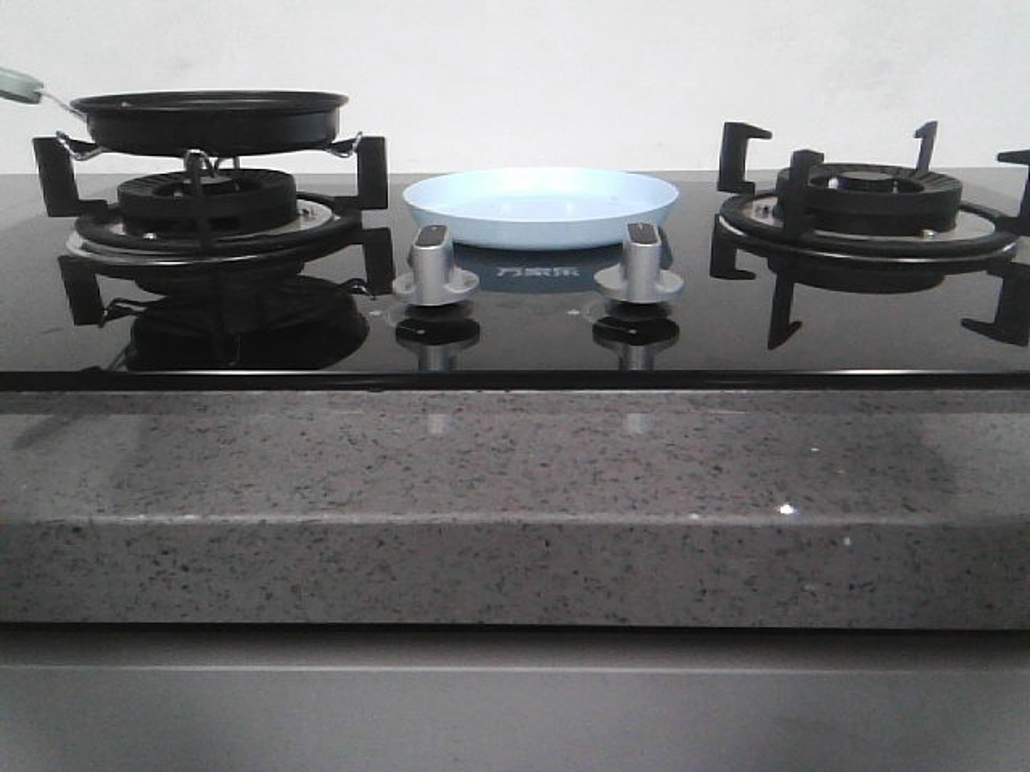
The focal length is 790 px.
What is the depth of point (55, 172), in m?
0.503
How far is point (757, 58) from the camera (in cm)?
74.7
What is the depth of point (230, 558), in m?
0.241
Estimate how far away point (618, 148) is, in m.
0.776
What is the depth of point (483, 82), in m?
0.759
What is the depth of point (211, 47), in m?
0.754
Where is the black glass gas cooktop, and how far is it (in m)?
(536, 320), 0.848 m
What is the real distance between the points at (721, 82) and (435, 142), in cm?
28.1
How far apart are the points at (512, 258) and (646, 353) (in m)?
0.140
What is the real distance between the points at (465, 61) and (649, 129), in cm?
18.7
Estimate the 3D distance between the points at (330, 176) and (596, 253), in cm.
42.0
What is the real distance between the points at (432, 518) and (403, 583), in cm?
2.5
